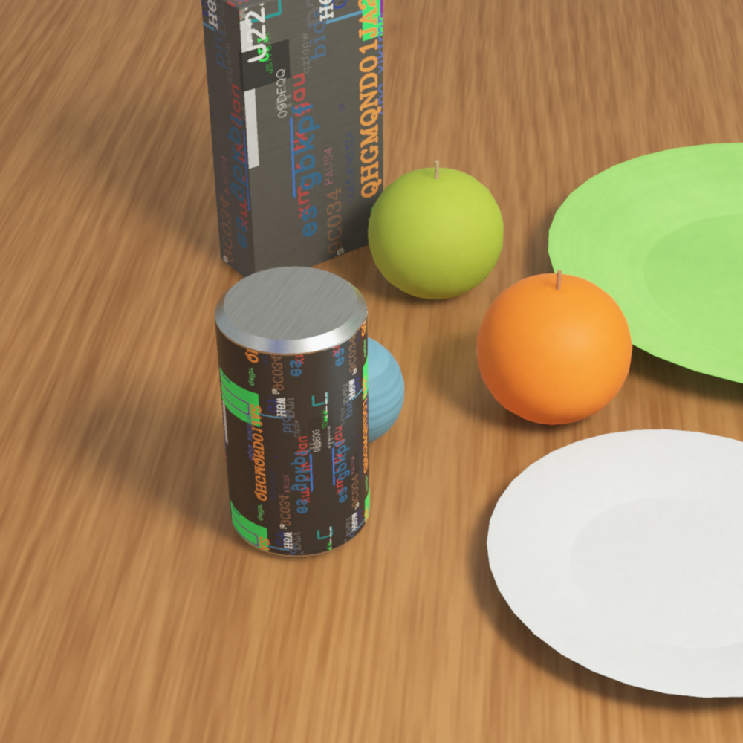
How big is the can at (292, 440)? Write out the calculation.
Physical size ≈ 13.3 cm
Endpoints: (290, 267), (294, 556)
Size in the image = √((294 − 290)² + (556 − 267)²) = 289 px
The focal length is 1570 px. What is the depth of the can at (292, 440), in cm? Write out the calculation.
Distance from the camera = focal length × physical size ÷ size in the image = 1570 × 13.3 ÷ 289 = 72.3 cm
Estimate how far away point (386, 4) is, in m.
1.249
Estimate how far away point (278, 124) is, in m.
0.864
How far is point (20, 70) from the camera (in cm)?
115.5
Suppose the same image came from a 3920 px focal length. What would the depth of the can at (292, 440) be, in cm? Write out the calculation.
Distance from the camera = focal length × physical size ÷ size in the image = 3920 × 13.3 ÷ 289 = 180.4 cm
